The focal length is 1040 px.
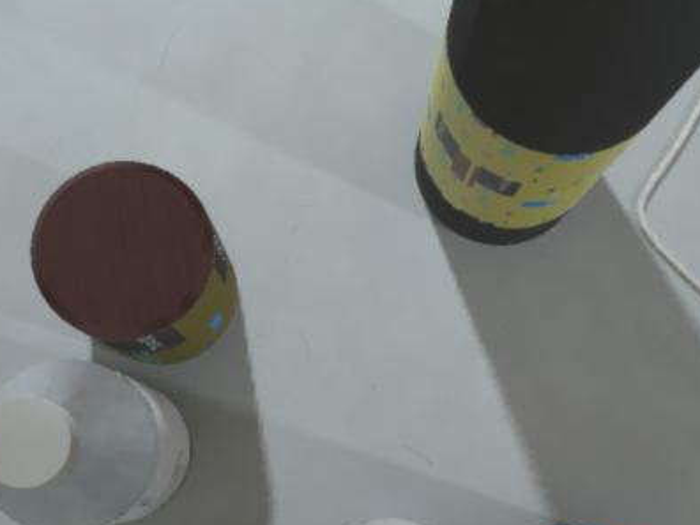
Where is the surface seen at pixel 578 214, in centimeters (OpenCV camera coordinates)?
(11.9, -2.5, 53.7)

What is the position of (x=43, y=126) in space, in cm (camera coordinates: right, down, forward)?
(-15.8, -7.0, 54.2)

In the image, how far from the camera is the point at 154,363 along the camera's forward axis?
50.7 cm

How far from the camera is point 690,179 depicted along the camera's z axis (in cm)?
54.2

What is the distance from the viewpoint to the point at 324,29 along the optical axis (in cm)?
55.5

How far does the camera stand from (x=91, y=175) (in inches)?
16.67

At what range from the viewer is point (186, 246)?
1.372 ft

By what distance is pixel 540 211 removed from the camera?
0.464 m

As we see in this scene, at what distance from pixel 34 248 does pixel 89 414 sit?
0.271 feet

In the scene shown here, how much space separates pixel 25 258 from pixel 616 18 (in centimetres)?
34.3

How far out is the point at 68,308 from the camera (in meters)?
0.413

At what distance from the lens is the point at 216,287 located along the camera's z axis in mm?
444

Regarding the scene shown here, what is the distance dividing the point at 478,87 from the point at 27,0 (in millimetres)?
297

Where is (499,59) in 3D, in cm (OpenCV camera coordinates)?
(4.7, -6.4, 33.1)

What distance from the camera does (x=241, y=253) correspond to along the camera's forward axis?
530 mm
